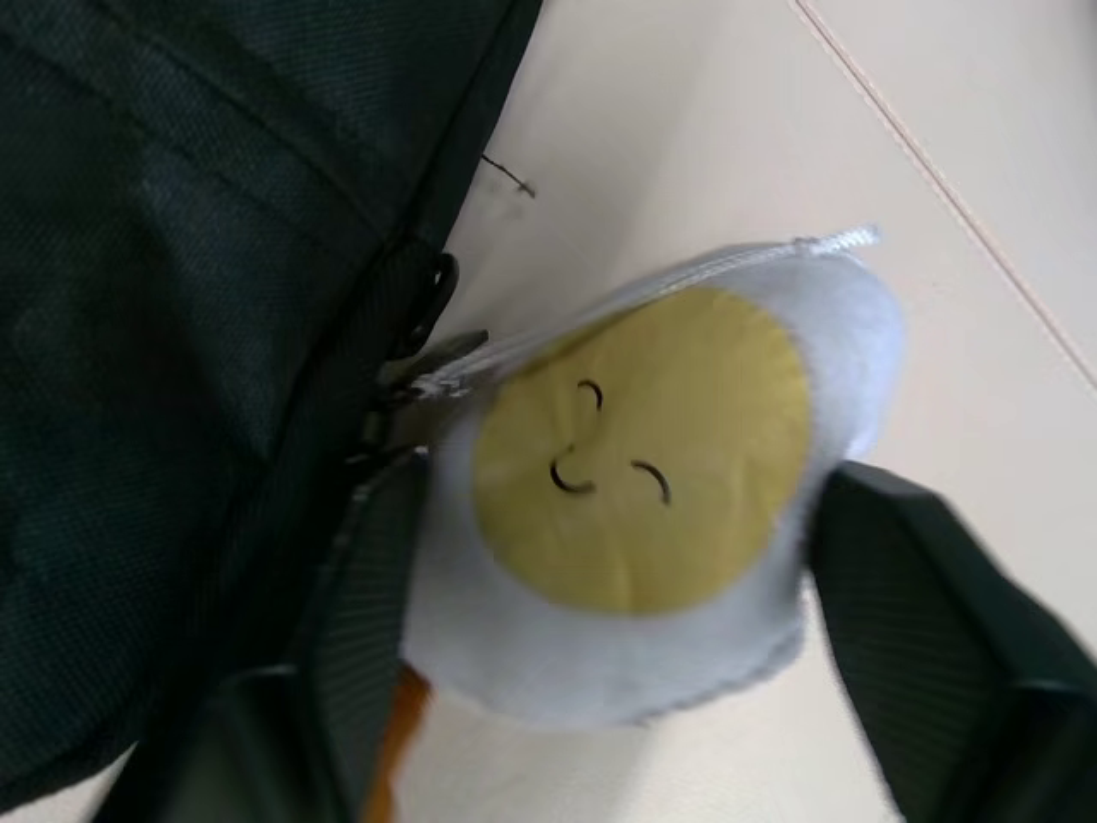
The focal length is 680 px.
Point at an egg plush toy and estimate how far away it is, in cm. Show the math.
Position in the image: (626, 484)
Edges: (462, 403), (805, 527)
Apparent span = √((805 − 462)² + (527 − 403)²) = 365 px
Real span ≈ 5.2 cm
Depth = focal length × real span / apparent span = 680 × 5.2 / 365 = 9.7 cm
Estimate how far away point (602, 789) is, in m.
0.124
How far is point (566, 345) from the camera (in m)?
0.103
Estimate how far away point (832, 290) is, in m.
0.109
